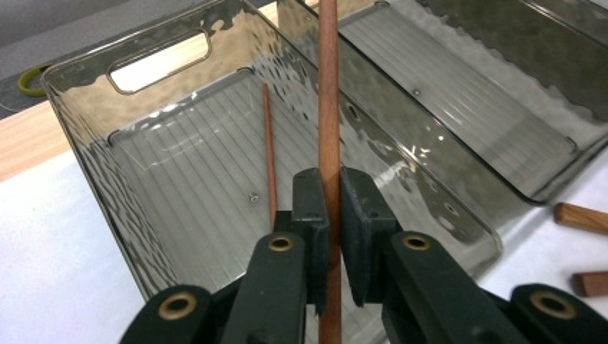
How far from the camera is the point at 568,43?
0.240m

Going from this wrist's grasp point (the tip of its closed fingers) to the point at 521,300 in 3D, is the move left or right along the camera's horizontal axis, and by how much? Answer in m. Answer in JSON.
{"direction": "right", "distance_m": 0.028}

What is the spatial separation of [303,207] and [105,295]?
202mm

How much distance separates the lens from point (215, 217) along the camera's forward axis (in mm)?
238

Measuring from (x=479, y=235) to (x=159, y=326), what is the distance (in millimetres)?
161

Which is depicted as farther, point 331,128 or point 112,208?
point 112,208

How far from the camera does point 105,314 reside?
0.668 ft

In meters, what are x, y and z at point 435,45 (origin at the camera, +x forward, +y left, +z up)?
(0.334, -0.141, 0.137)

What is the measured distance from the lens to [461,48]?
12.65 inches

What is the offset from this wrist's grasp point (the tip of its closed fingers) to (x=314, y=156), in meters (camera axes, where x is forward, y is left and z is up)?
(0.150, 0.000, 0.020)

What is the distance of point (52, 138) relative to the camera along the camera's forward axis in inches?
11.07

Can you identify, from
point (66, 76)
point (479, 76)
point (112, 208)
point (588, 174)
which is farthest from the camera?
point (479, 76)

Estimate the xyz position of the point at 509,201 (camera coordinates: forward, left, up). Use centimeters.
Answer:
(17.4, -11.6, -1.6)

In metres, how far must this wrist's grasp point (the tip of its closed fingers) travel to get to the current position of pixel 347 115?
0.108

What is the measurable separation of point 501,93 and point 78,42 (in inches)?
61.42

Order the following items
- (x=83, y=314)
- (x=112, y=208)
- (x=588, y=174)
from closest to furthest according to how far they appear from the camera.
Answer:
(x=112, y=208)
(x=83, y=314)
(x=588, y=174)

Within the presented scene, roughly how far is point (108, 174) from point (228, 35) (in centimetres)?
15.3

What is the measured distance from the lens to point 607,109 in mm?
242

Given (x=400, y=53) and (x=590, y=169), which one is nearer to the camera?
(x=590, y=169)

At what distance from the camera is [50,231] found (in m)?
0.230

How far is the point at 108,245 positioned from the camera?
226 mm

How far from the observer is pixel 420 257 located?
6.1 centimetres

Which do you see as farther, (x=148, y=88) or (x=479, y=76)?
(x=479, y=76)

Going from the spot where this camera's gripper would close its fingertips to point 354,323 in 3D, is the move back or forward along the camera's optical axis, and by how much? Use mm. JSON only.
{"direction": "forward", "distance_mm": 91}

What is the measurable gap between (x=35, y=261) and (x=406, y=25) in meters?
0.403

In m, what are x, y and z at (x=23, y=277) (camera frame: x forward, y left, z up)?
(0.214, 0.194, -0.073)

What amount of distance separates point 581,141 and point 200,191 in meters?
0.329
